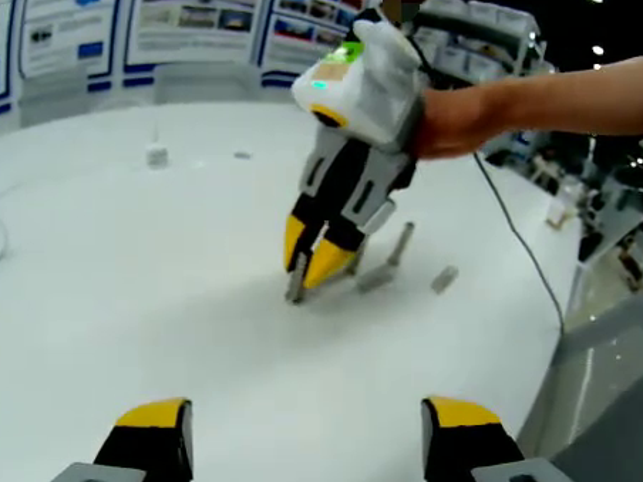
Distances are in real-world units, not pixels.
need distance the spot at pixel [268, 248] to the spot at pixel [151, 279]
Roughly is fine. About 13 centimeters
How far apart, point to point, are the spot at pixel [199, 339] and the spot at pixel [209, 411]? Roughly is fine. About 6 centimeters
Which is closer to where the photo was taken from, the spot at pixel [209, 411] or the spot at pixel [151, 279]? The spot at pixel [209, 411]
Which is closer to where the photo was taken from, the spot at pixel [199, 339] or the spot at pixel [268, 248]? The spot at pixel [199, 339]
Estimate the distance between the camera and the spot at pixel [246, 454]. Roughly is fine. About 15 centimeters
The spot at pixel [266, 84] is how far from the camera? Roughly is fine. About 219 centimeters
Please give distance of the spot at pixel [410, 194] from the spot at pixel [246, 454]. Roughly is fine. About 54 centimeters
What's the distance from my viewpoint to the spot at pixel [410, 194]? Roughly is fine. About 59 centimeters
